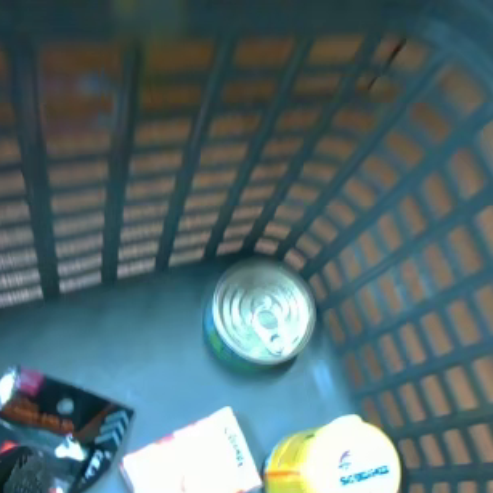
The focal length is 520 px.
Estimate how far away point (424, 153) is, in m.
0.285
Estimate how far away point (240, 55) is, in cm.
21.3
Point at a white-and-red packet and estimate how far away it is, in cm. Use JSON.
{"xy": [191, 472], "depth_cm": 32.1}
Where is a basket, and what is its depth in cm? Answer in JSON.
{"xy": [52, 150], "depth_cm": 21.3}
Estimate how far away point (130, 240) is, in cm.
31.3
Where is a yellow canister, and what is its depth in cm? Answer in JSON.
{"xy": [333, 464], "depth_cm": 29.0}
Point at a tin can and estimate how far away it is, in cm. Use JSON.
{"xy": [259, 312], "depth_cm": 37.3}
